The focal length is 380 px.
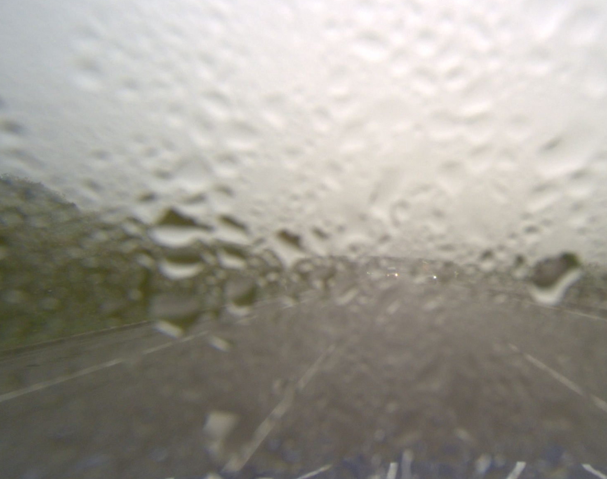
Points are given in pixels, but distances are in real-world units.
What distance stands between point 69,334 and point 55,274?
378cm

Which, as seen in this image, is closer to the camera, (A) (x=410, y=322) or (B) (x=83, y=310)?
(A) (x=410, y=322)

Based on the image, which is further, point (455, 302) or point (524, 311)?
point (455, 302)

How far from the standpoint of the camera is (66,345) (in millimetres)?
11266

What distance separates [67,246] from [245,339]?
51.7ft

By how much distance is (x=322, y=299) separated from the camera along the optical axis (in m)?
23.4

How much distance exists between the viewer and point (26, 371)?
826cm

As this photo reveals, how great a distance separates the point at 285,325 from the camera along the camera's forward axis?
12336mm

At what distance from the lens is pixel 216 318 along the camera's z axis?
50.7 feet

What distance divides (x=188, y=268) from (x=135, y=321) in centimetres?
1356

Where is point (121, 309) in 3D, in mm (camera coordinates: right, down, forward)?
(-7236, 3067, 17932)

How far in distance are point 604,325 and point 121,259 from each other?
23.5m

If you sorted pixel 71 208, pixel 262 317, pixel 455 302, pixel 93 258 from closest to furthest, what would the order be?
1. pixel 262 317
2. pixel 455 302
3. pixel 93 258
4. pixel 71 208

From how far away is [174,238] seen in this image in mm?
48036

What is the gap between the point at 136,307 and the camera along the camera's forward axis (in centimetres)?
1883

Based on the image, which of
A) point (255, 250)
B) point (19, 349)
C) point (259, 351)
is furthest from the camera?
point (255, 250)

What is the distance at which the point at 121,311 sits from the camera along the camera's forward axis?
58.5 feet

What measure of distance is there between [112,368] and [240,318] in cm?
730

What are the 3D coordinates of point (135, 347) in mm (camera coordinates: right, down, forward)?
(-3810, 2644, 10018)

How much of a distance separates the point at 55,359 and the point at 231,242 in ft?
179

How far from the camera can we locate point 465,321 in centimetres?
1088

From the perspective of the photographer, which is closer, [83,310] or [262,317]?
[262,317]

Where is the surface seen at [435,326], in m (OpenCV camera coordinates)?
(3.88, 2.55, 10.21)
